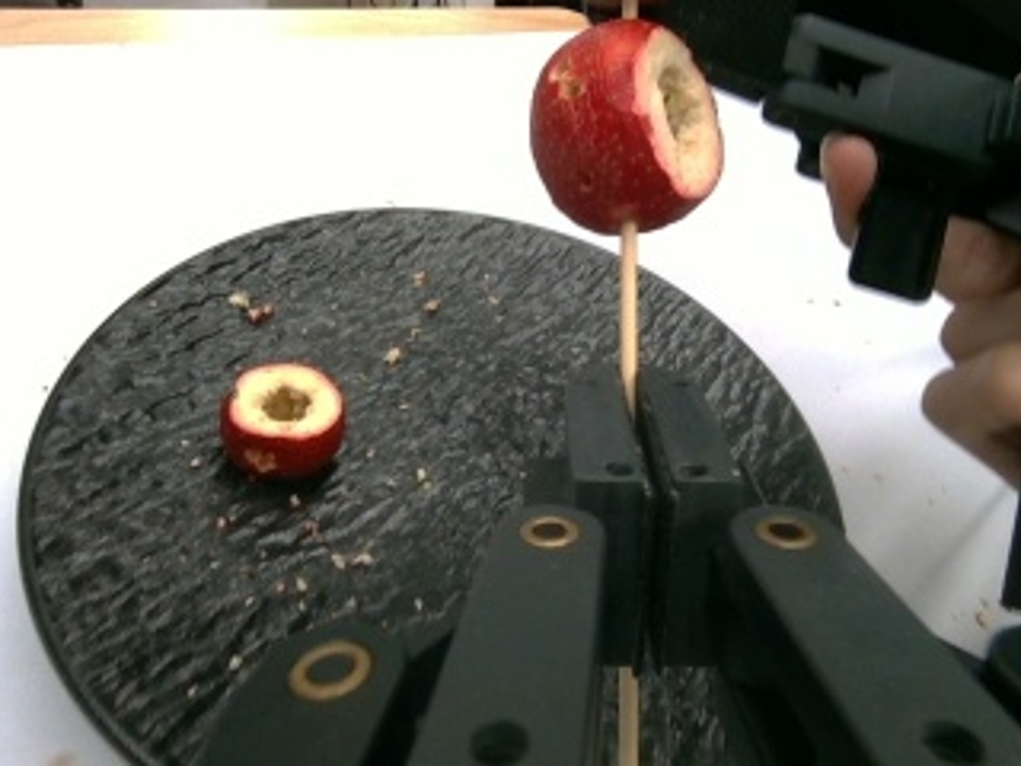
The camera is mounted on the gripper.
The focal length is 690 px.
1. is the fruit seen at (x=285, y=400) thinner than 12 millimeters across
Nope.
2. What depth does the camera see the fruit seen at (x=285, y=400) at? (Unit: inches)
~7 inches.
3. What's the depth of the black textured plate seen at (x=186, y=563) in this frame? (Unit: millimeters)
~150 millimeters.
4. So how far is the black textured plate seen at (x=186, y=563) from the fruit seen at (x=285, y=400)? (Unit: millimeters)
~45 millimeters.
